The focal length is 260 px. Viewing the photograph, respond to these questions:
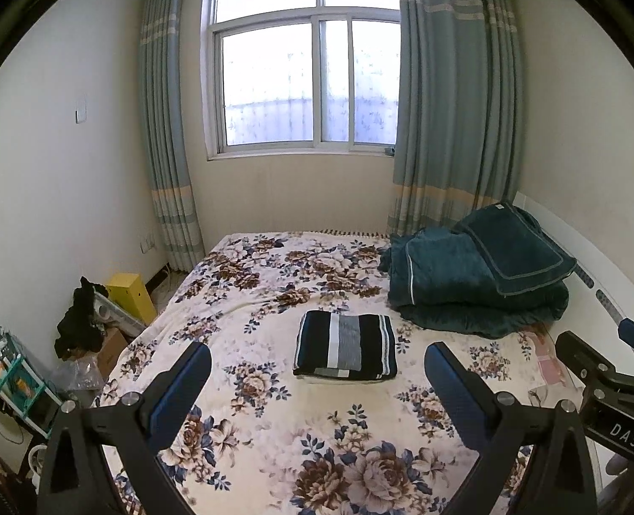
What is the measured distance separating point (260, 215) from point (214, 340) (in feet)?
3.952

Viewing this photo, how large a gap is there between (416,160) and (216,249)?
135.4 centimetres

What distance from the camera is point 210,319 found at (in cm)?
99.4

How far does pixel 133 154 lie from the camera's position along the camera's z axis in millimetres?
1585

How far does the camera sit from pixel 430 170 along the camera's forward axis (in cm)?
148.1

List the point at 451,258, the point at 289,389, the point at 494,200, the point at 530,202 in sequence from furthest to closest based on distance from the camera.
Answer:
the point at 494,200
the point at 530,202
the point at 451,258
the point at 289,389

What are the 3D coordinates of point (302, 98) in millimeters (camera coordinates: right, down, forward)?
(-105, -1150, 1614)

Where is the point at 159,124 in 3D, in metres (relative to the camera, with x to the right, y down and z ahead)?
(-1.160, -0.996, 1.475)

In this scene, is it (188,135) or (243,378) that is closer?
(243,378)

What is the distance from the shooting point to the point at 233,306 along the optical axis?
1.067 meters

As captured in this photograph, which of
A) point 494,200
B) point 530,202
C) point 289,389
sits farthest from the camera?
point 494,200

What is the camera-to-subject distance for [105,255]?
57.50 inches

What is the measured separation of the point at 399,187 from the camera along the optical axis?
1.536 metres

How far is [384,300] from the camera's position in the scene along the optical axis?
3.541 ft

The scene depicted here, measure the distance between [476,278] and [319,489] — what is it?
0.862 metres

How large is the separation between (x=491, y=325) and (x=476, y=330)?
2.51 inches

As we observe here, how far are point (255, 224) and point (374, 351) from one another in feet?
4.925

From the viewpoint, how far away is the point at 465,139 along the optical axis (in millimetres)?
1322

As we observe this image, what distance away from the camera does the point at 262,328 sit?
37.92 inches

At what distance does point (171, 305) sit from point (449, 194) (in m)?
1.768

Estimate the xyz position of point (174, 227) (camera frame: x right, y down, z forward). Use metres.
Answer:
(-1.174, -0.258, 1.905)

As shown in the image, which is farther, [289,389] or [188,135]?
[188,135]

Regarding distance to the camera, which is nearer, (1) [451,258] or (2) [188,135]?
(1) [451,258]
